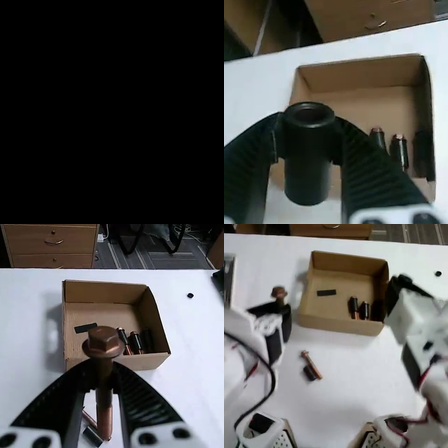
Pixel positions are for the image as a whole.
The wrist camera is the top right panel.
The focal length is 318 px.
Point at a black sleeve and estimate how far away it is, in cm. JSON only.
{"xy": [308, 154], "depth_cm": 13.0}
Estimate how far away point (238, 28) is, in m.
1.33
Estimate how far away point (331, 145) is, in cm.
13.2
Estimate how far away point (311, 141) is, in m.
0.13
